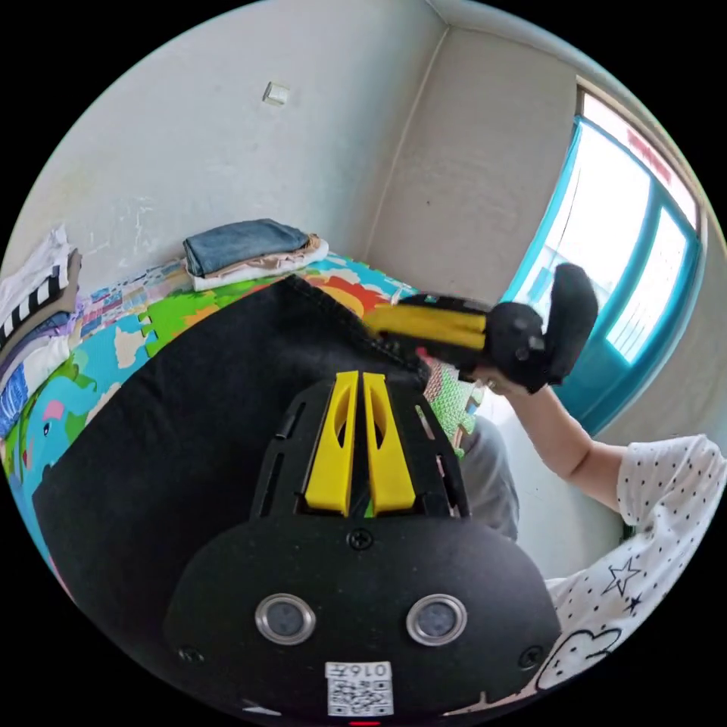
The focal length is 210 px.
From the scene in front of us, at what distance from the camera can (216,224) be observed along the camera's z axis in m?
0.718

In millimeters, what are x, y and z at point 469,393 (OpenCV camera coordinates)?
(231, 51, 446)

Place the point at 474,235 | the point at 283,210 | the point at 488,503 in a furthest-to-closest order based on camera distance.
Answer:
the point at 474,235, the point at 283,210, the point at 488,503

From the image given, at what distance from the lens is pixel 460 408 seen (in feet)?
1.343

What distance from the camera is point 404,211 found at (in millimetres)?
1498

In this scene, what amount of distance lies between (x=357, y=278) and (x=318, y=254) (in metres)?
0.199

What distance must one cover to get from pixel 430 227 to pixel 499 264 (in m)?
0.636

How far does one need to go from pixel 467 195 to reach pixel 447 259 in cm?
56.8

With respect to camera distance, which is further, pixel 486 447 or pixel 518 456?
pixel 518 456

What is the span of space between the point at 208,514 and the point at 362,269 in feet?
3.175

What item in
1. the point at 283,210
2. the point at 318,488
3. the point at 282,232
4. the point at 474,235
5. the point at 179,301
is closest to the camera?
the point at 318,488

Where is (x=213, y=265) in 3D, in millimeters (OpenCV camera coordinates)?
(-483, -329, 518)

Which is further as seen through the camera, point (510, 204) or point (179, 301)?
point (510, 204)

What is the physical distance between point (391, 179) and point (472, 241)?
0.869 m

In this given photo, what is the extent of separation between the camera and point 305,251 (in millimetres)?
735

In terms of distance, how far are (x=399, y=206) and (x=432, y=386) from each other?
1.779 metres

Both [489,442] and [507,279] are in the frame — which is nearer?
[489,442]

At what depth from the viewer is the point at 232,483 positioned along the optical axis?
0.201 meters

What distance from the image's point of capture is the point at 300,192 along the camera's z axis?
0.954 m

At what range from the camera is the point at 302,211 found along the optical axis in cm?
106.6

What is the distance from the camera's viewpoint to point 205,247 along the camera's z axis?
1.798 ft

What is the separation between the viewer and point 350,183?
45.79 inches

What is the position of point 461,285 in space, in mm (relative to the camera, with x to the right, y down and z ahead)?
(805, -723, 1637)
